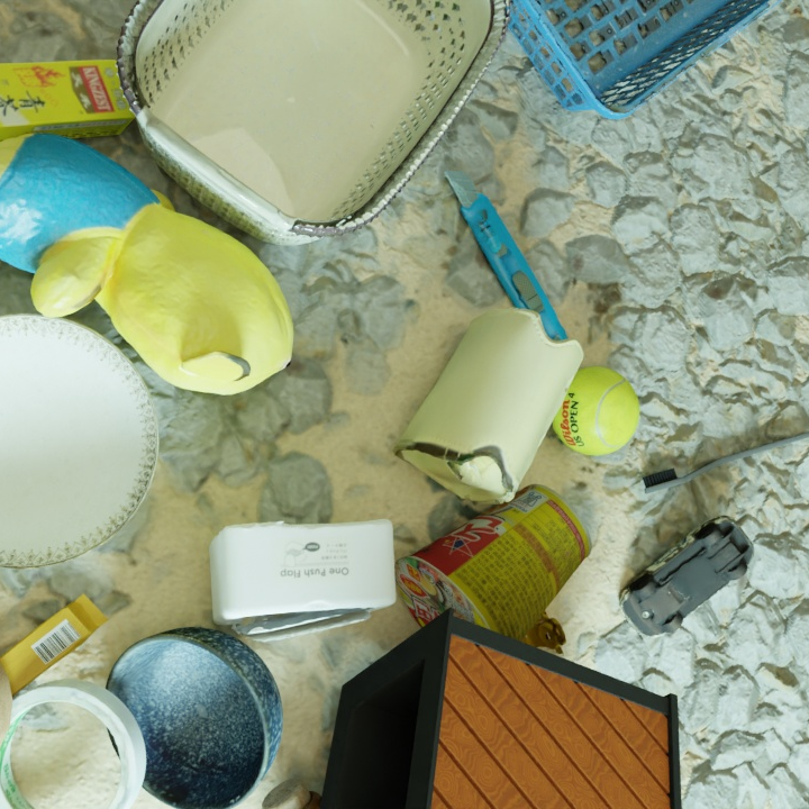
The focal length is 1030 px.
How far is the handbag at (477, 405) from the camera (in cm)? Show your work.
Edges: (540, 317), (436, 483)
Actual size ≈ 13.3 cm
Size in the image = √((540 - 436)² + (483 - 317)²) = 196 px
Depth = focal length × actual size / size in the image = 1030 × 13.3 / 196 = 69.9 cm
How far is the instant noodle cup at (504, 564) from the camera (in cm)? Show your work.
Edges: (397, 560), (584, 559)
Actual size ≈ 12.8 cm
Size in the image = √((584 - 397)² + (560 - 559)²) = 187 px
Depth = focal length × actual size / size in the image = 1030 × 12.8 / 187 = 70.5 cm
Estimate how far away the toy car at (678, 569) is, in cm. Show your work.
Edges: (630, 622), (745, 533)
Actual size ≈ 11.1 cm
Size in the image = √((745 - 630)² + (622 - 533)²) = 145 px
Depth = focal length × actual size / size in the image = 1030 × 11.1 / 145 = 78.8 cm
